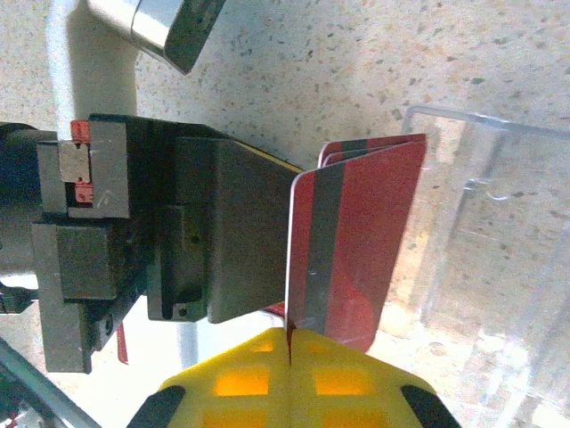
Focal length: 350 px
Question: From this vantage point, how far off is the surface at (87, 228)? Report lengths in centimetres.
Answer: 8.0 cm

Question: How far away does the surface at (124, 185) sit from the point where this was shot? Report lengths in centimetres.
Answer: 8.1 cm

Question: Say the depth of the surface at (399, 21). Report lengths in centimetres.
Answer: 12.5 cm

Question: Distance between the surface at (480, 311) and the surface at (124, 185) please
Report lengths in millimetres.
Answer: 135 mm

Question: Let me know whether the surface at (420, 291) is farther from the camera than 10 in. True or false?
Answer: false

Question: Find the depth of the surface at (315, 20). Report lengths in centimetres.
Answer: 14.0 cm

